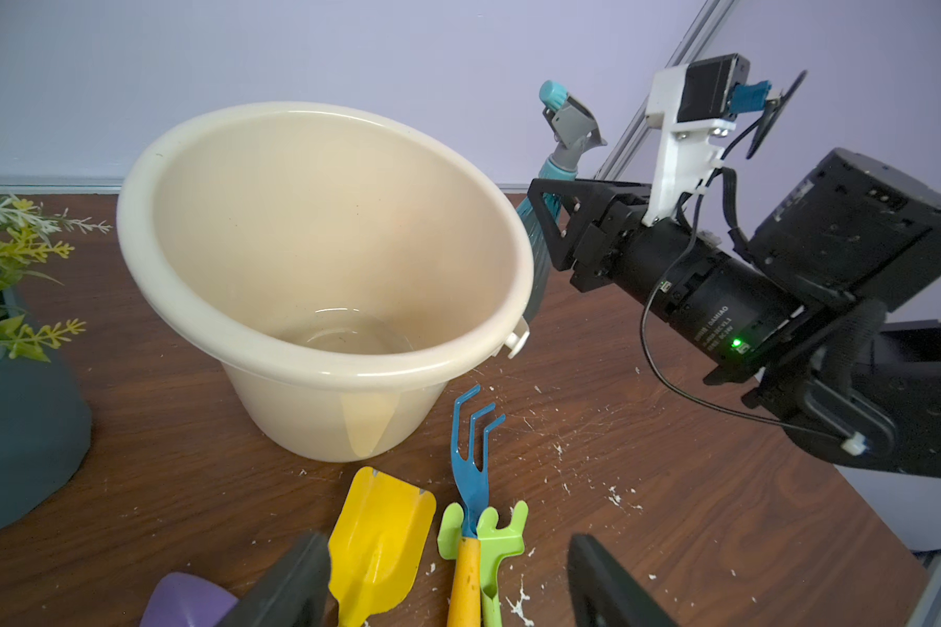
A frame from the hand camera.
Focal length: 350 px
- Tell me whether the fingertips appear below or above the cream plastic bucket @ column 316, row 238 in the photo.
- below
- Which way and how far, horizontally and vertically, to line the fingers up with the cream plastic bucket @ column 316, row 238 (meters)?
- left: 0.109 m, up: 0.022 m
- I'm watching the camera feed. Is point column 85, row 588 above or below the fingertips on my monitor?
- below
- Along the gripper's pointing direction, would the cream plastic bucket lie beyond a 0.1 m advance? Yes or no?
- yes
